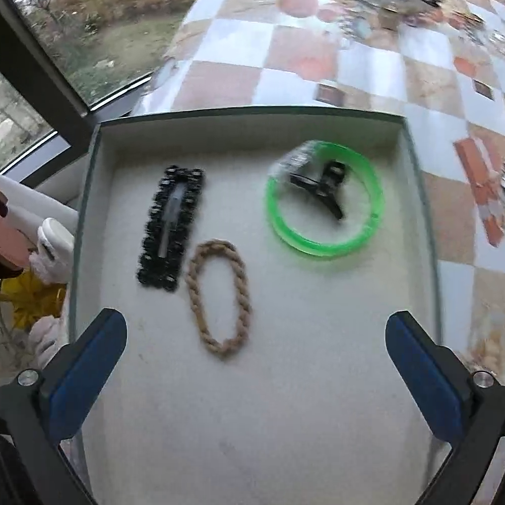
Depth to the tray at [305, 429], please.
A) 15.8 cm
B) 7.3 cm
A

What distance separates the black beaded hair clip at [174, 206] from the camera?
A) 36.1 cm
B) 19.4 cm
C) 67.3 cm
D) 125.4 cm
B

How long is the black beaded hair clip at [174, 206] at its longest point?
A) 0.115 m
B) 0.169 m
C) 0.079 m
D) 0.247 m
C

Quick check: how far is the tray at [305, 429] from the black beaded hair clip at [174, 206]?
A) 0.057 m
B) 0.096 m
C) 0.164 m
C

